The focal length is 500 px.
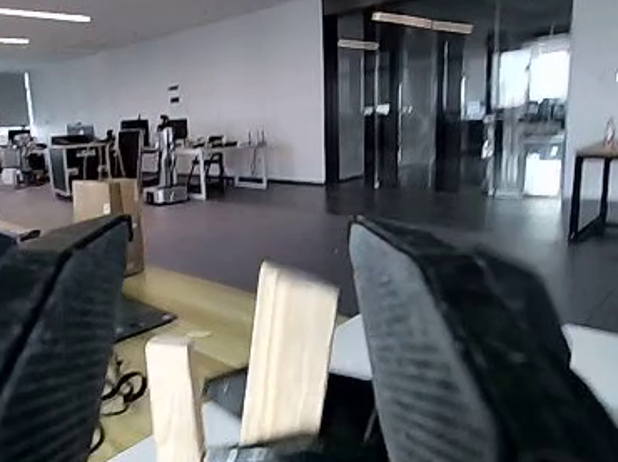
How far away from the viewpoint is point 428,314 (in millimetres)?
68

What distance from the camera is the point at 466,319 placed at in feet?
0.21

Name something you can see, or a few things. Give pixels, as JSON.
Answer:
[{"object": "leg", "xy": [284, 386]}]

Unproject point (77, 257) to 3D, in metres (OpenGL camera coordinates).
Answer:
(-0.034, -0.004, -0.070)

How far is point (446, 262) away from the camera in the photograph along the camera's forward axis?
0.07m

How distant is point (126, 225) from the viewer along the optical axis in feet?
0.31

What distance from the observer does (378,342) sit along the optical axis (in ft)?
0.28

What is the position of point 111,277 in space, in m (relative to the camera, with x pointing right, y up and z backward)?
(-0.034, -0.008, -0.082)

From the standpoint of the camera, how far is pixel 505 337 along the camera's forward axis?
6.4 centimetres

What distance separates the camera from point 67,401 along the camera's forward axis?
6.5 centimetres

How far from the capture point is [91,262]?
0.07 meters
